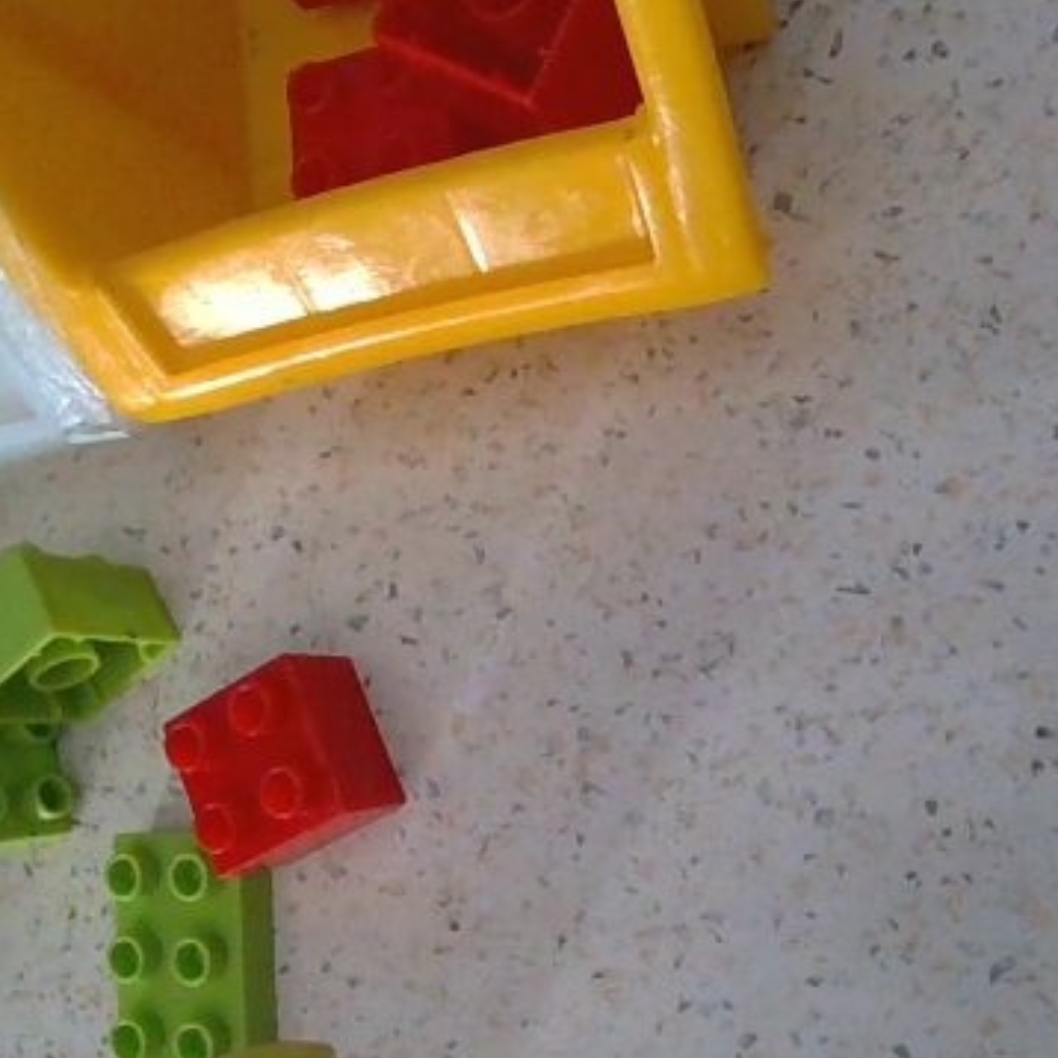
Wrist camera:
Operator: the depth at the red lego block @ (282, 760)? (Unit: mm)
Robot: The red lego block @ (282, 760) sits about 206 millimeters away.
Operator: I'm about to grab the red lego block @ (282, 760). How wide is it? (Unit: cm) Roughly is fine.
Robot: The red lego block @ (282, 760): about 4 centimeters.
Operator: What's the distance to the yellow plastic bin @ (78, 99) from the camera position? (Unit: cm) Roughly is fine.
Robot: 19 centimeters from the camera.
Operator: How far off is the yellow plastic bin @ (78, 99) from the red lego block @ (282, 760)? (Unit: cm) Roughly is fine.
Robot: Roughly 12 centimeters.
